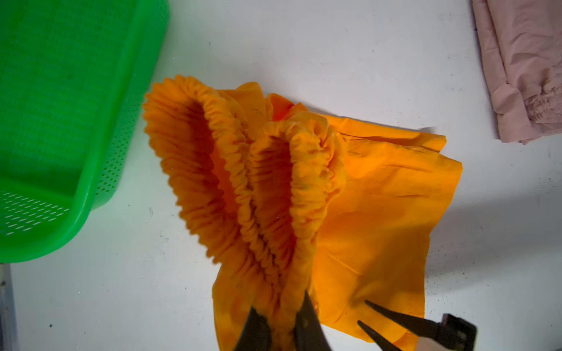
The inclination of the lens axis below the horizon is 84°.
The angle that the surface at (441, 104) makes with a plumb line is 90°.
